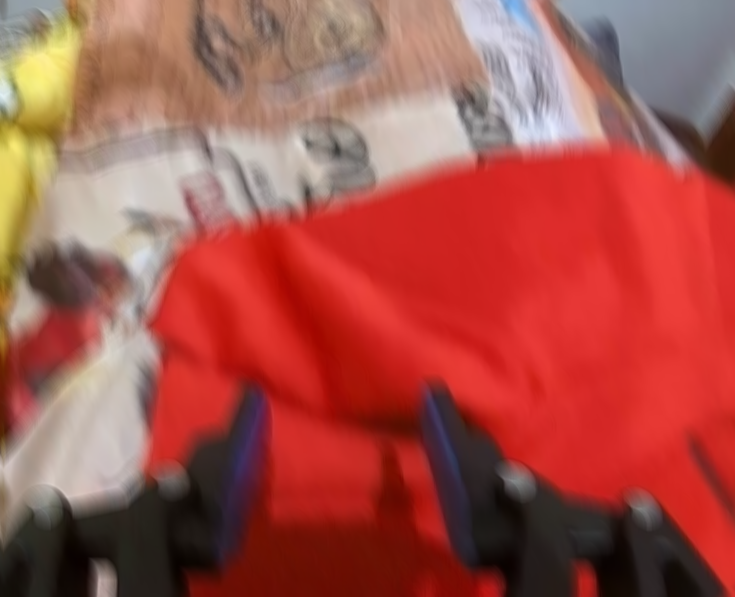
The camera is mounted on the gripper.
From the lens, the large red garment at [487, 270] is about 20.4 cm away.
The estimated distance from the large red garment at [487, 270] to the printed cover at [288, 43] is 32.7 cm.
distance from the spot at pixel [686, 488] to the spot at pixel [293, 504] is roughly 18.8 cm
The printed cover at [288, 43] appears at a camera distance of 37.9 cm.
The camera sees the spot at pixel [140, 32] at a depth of 28.9 cm.
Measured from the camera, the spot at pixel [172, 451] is 17.8 cm away.
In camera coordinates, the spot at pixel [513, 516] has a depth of 7.1 cm.
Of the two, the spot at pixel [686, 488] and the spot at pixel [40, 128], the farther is the spot at pixel [40, 128].
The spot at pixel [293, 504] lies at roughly 16.2 cm from the camera.
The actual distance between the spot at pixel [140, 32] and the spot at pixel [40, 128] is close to 12.0 cm.
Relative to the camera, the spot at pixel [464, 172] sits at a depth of 24.3 cm.
